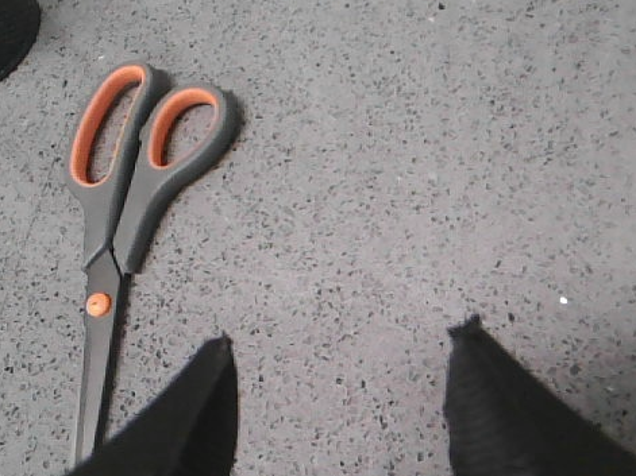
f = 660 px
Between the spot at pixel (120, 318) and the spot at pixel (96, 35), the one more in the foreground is the spot at pixel (120, 318).
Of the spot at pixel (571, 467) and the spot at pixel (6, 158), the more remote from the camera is the spot at pixel (6, 158).
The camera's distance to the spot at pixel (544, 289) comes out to 242 mm.
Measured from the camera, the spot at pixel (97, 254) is 289 mm away.
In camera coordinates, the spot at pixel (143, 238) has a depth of 289 mm.
